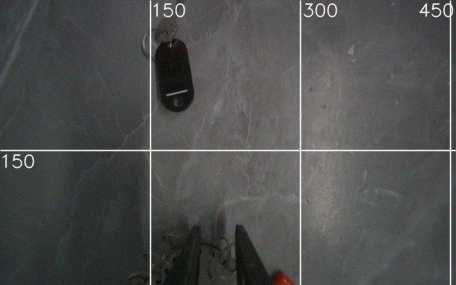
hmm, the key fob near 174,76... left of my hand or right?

left

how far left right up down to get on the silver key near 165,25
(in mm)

left 34 mm, then up 106 mm

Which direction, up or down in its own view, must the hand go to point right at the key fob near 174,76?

up

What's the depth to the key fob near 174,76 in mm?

103 mm

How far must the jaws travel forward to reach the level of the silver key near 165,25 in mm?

68 mm

